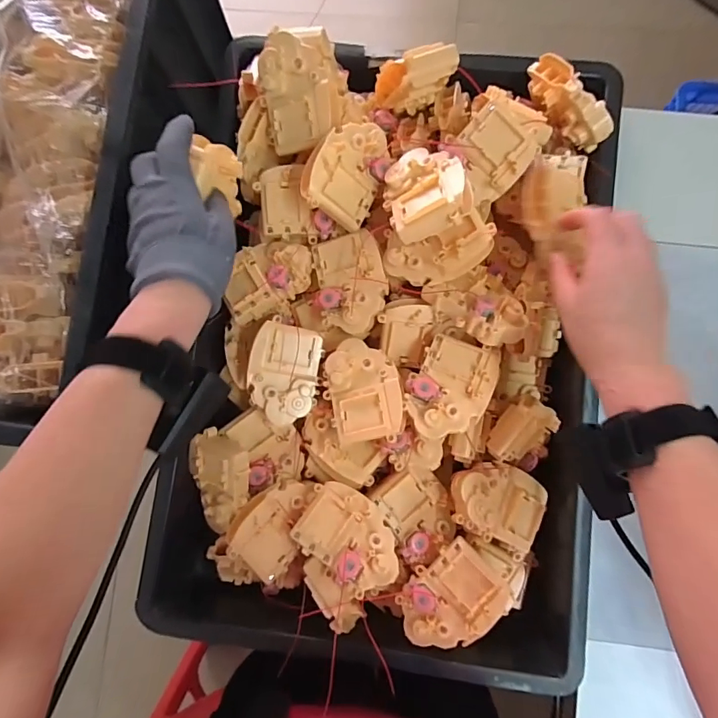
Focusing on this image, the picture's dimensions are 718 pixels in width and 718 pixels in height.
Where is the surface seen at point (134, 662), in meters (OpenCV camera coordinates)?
(-0.590, 0.797, 1.171)

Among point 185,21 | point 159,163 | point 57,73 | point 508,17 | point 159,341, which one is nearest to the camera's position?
point 159,341

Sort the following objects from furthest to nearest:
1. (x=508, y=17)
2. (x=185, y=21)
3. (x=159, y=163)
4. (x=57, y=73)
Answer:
(x=508, y=17), (x=185, y=21), (x=57, y=73), (x=159, y=163)

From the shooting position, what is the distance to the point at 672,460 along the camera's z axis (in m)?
0.270

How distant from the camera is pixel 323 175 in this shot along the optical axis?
396mm

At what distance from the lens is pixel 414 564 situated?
425 millimetres

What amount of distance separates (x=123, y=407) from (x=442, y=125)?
0.388 meters

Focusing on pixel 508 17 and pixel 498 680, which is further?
pixel 508 17

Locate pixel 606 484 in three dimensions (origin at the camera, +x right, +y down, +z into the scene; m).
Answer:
(0.177, 0.089, 0.318)

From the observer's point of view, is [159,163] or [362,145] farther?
[362,145]

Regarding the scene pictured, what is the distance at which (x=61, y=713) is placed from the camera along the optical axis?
1.020 meters

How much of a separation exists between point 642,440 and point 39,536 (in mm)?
343

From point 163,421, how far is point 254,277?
193 millimetres

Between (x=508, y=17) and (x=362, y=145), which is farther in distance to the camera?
(x=508, y=17)

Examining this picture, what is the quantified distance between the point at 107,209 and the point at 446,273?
0.926 feet

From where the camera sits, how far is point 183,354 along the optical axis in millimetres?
296

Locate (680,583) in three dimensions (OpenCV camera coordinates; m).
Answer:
(0.182, 0.127, 0.252)

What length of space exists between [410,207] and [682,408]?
9.84 inches

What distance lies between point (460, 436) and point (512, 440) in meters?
0.050

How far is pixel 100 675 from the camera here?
1089mm

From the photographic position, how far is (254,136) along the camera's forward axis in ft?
1.456

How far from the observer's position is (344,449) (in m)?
0.437

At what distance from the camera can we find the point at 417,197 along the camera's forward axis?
383mm
